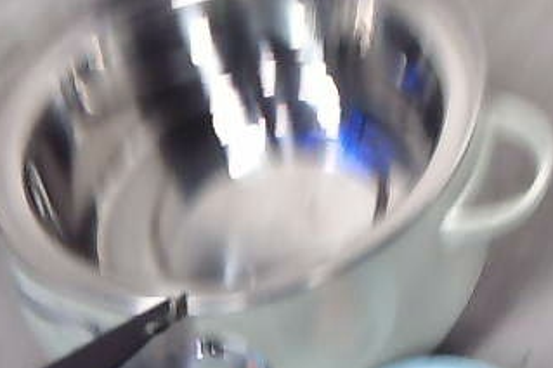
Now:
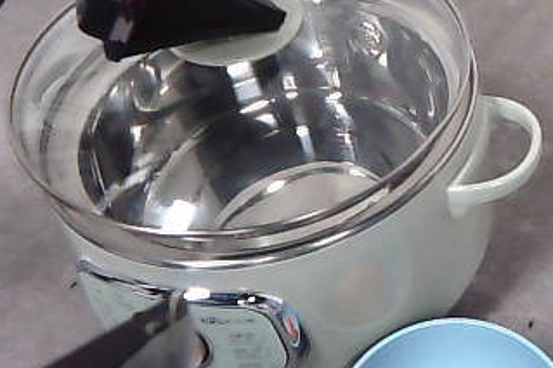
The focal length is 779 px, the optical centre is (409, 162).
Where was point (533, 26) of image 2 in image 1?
[538, 13]
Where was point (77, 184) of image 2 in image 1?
[13, 200]
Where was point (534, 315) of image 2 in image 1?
[530, 350]
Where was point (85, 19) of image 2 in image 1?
moved
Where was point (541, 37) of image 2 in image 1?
[547, 25]
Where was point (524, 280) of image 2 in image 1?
[521, 306]
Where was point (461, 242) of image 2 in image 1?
[454, 274]
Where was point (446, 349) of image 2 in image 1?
out of view
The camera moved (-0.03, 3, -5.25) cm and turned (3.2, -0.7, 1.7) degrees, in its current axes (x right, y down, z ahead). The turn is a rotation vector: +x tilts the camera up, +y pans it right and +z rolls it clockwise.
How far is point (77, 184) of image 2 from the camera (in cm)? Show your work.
Match in image 1: (13, 200)
Lens distortion: small
With the camera's turn undone = (13, 200) rotated by (-3.2, 0.7, -1.7) degrees = (25, 255)
Shift in y = 255 - 184 = 71 px
Pixels from centre = 255 - 162 = 93 px
Depth = (focal length × move down - pixels from centre × move ahead) / shift = (779 × 3 - 93 × (-5.25)) / 71 = (2337 - (-488.25)) / 71 = 2825.25 / 71 = 39.8 cm
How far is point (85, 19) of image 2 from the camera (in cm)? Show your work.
Match in image 1: it moved, so can't triangulate
Depth ≈ 35.3 cm
